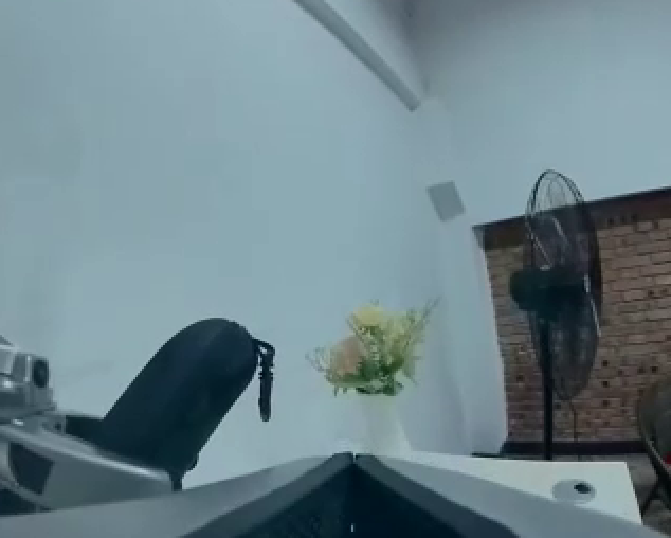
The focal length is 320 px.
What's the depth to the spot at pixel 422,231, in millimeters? 1438mm.
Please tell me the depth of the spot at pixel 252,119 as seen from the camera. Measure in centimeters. 70.2cm.
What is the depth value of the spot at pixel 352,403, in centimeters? 78.2cm.
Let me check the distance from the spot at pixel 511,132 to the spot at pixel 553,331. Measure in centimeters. 112.2cm.
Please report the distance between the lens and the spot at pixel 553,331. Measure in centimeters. 94.9cm.
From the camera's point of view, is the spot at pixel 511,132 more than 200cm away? No.
